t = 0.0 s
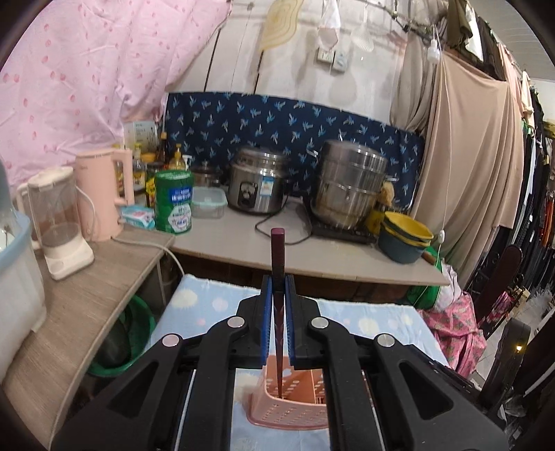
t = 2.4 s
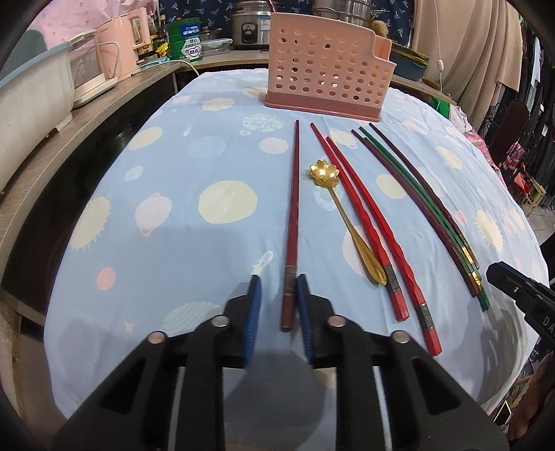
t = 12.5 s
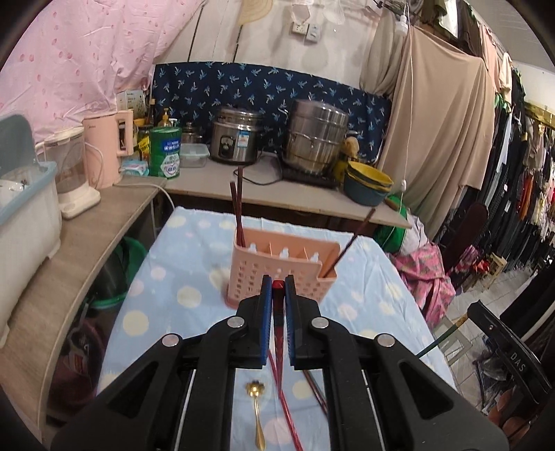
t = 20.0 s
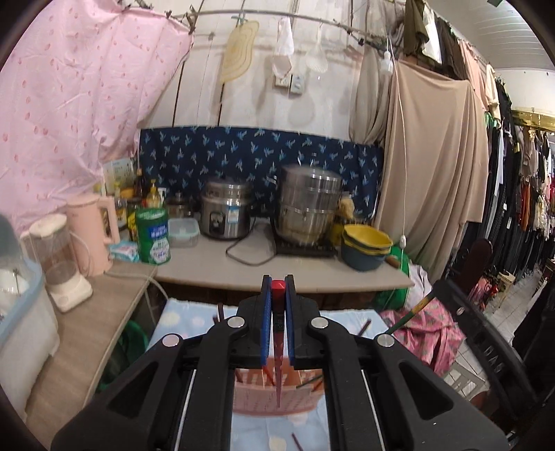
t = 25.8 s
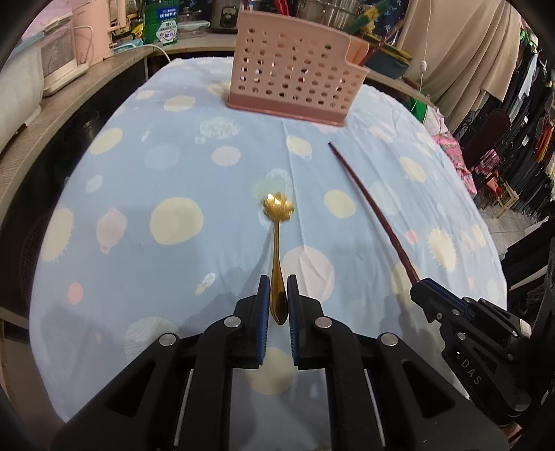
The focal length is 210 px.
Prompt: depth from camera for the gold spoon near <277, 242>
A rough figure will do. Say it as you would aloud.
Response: seven inches

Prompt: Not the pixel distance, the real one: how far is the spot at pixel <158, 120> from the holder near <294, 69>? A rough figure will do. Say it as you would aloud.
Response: seven inches

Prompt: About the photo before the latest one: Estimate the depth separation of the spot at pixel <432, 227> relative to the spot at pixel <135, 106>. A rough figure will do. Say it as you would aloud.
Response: fifteen inches

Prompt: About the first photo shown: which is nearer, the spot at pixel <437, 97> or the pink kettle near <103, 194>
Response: the pink kettle near <103, 194>

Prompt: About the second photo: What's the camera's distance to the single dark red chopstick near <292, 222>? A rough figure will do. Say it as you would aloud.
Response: six inches

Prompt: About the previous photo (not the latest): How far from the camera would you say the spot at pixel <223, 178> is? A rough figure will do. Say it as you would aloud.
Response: thirty-seven inches

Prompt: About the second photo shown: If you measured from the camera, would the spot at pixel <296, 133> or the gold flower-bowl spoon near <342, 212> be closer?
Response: the gold flower-bowl spoon near <342, 212>

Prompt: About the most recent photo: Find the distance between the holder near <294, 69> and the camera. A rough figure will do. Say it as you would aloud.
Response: nine inches

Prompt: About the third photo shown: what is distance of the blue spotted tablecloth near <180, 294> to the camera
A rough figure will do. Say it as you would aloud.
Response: fourteen inches

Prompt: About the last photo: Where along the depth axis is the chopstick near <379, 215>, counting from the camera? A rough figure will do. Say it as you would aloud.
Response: eight inches

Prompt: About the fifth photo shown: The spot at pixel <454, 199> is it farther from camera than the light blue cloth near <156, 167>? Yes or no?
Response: yes

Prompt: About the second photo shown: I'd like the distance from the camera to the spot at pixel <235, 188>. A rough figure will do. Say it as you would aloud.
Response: seven inches

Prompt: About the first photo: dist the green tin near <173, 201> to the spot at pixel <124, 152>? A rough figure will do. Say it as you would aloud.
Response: eight inches

